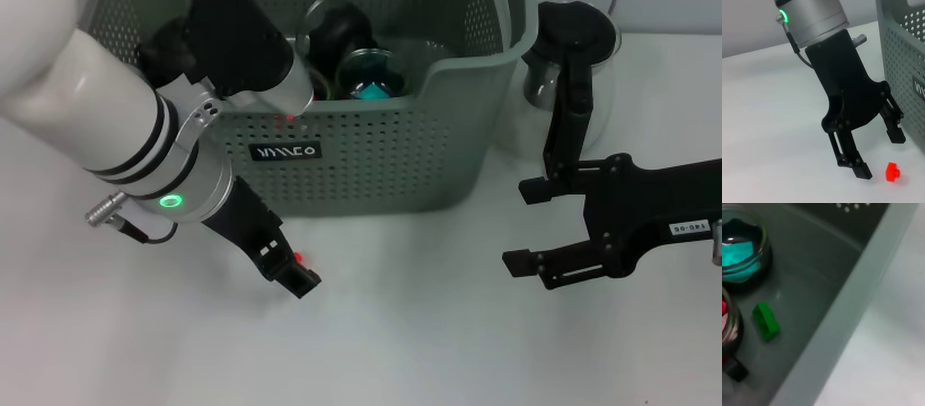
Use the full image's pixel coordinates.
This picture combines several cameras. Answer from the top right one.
the red block at x=893, y=173 depth (from camera):
38.2 cm.
the red block at x=893, y=173 width across:
1.6 cm.
